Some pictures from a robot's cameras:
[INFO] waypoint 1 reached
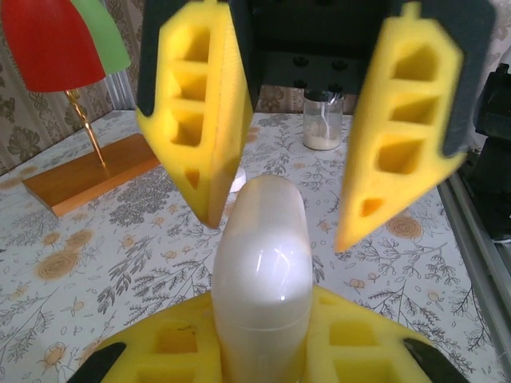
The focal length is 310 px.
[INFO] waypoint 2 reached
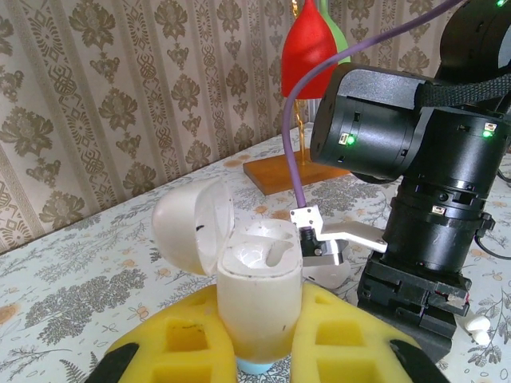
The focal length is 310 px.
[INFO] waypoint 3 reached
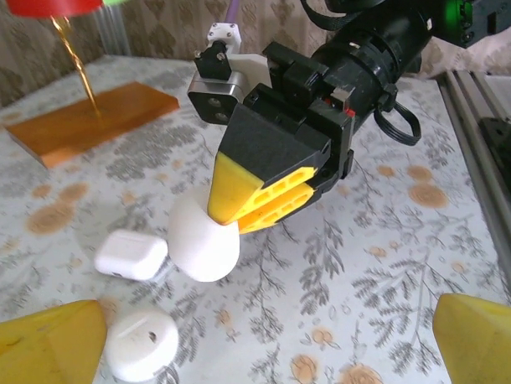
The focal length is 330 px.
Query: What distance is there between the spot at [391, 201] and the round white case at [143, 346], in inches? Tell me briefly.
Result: Roughly 10.7in.
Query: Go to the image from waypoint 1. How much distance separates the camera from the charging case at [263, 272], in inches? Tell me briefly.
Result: Close to 2.3in.
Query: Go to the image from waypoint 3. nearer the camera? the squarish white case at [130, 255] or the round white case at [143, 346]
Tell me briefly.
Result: Looks like the round white case.
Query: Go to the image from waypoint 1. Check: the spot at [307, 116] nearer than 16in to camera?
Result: No
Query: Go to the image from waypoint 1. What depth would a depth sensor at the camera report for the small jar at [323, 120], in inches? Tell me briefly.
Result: 19.7in or so.
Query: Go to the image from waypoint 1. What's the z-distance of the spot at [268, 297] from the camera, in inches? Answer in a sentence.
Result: It's roughly 2.2in from the lens.
